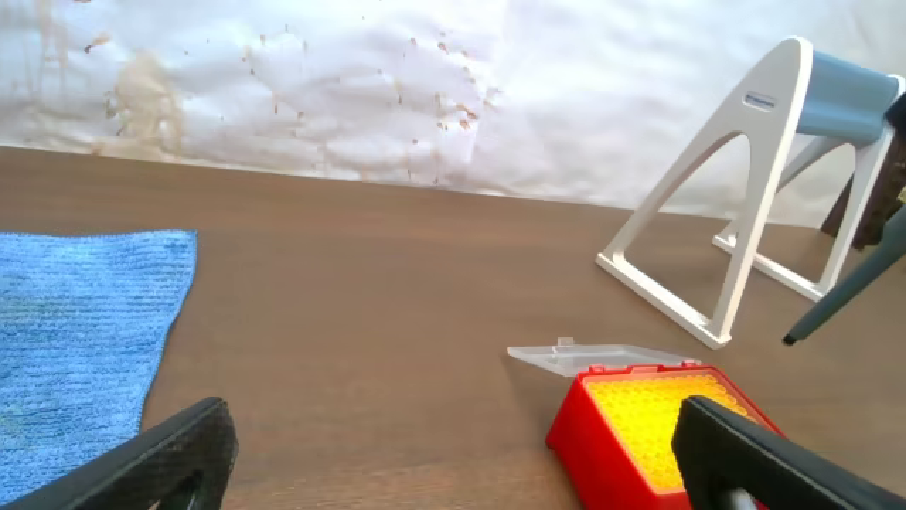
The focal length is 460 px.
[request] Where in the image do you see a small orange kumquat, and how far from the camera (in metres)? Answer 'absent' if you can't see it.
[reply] absent
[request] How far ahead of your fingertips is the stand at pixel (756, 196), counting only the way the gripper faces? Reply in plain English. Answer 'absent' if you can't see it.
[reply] The forward offset of the stand at pixel (756, 196) from the gripper's fingertips along the gripper's axis is 0.340 meters.
